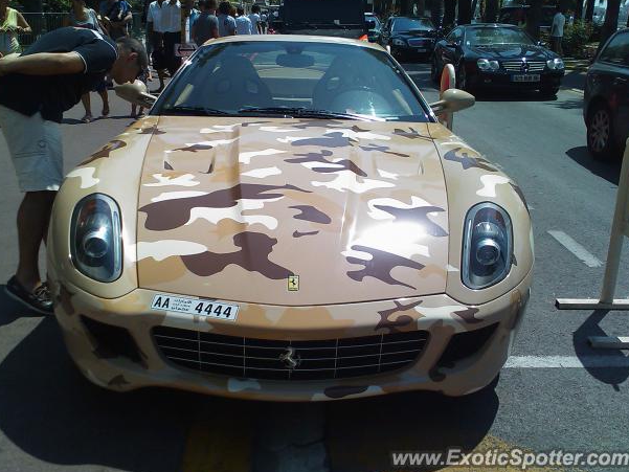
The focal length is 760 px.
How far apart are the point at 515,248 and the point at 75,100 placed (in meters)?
2.61

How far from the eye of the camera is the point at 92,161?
346 centimetres

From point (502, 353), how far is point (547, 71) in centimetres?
1279

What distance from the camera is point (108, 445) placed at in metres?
2.88

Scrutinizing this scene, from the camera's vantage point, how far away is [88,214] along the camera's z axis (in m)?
3.04

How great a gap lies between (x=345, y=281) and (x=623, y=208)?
215cm

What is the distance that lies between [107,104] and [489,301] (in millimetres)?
9313

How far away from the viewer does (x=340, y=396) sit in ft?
9.05

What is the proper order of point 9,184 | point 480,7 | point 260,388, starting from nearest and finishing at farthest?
point 260,388 < point 9,184 < point 480,7

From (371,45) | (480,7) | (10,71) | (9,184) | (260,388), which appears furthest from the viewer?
(480,7)

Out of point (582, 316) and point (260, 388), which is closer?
point (260, 388)

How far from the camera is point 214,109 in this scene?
4.32 m

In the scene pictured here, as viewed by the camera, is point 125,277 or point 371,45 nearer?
point 125,277

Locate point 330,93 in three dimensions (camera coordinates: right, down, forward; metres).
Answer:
(0.09, -0.84, 4.50)

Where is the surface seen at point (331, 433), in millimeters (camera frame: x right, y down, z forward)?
(66, 781, 3011)

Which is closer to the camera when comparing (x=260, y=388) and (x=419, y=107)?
(x=260, y=388)

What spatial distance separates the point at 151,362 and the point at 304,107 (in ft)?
6.84

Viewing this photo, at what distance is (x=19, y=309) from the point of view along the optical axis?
165 inches

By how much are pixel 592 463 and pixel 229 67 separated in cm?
298

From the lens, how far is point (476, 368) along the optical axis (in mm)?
2907

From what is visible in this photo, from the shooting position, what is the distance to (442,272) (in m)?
2.86

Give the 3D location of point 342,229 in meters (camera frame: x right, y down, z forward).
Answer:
(0.11, -0.02, 2.98)

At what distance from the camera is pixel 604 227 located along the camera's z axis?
20.1ft
